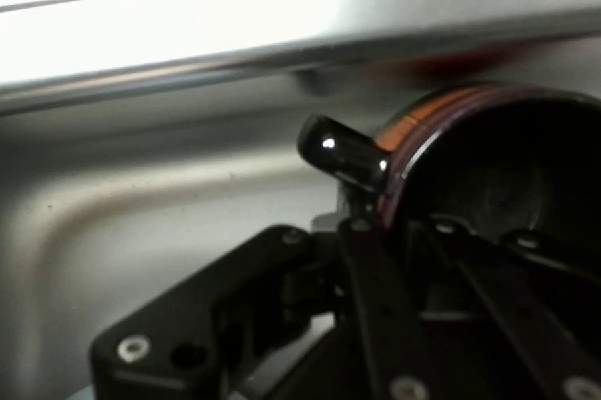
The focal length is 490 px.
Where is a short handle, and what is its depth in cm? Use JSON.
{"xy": [342, 151], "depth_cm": 14.8}
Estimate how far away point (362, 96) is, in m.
0.24
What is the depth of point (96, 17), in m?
0.14
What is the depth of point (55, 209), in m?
0.28
